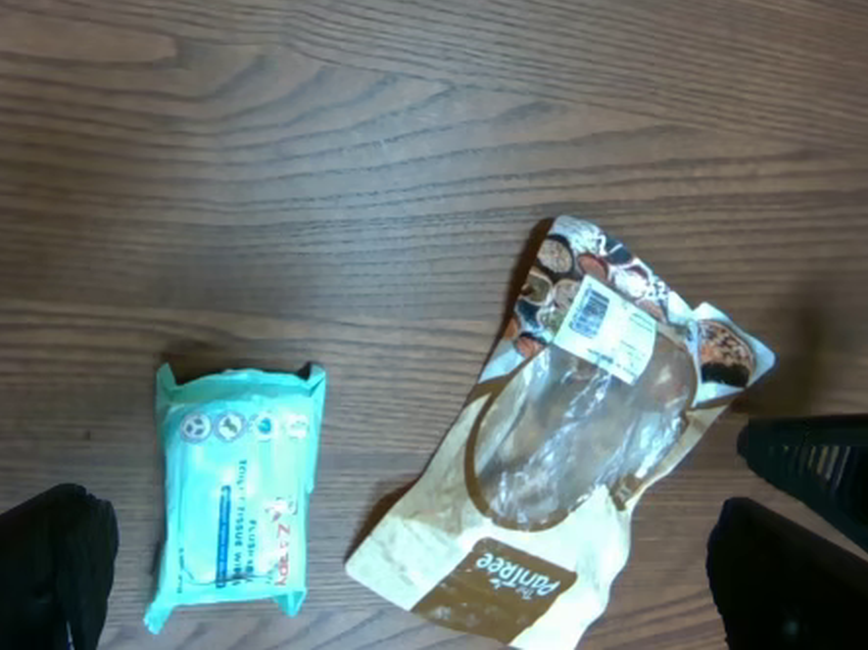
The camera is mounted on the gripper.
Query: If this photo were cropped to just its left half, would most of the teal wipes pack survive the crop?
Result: yes
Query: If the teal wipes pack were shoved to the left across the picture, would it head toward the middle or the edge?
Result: the edge
